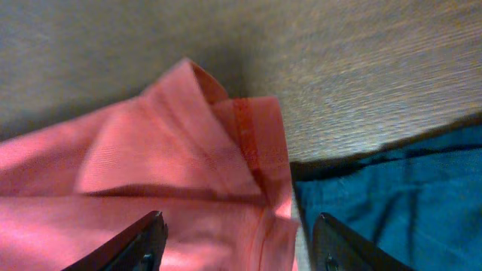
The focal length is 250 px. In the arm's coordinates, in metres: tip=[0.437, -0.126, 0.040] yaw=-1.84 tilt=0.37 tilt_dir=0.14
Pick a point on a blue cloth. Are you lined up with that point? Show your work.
Blue cloth: at (404, 195)
Spot straight below the gripper: (249, 194)
Error right in the picture ~ 0.076 m
Error up in the picture ~ 0.004 m
Picture right, in the arm's axes = (cos(yaw), sin(yaw)) = (cos(-1.84), sin(-1.84)) = (-0.266, -0.964)
Picture up, in the arm's axes = (-sin(yaw), cos(yaw)) = (0.964, -0.266)
Move = error right * picture right + error up * picture up = 0.076 * (-0.266, -0.964) + 0.004 * (0.964, -0.266) = (-0.016, -0.074) m
Goal = tip + move = (0.437, -0.126) + (-0.016, -0.074) = (0.421, -0.200) m
Length of the move = sqrt((-0.016)**2 + (-0.074)**2) = 0.076 m
Lined up (within 0.02 m)? 0.076 >= 0.02, so no
